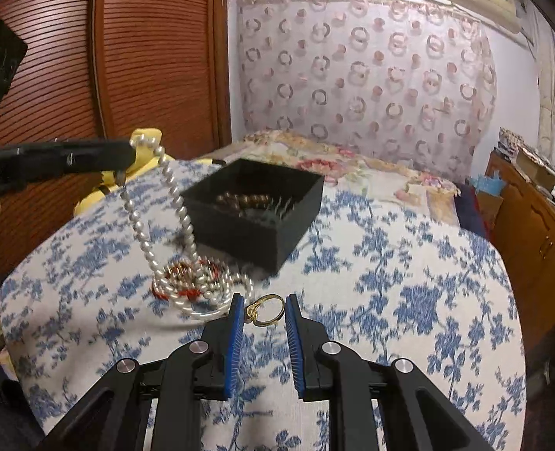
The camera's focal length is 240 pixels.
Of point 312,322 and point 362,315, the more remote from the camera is point 362,315.
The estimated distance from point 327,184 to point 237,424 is thirty-nine inches.
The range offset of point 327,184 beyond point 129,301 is thirty-three inches.
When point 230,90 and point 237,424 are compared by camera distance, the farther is point 230,90.
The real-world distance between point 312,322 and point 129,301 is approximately eight inches.
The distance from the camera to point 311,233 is eleven inches.
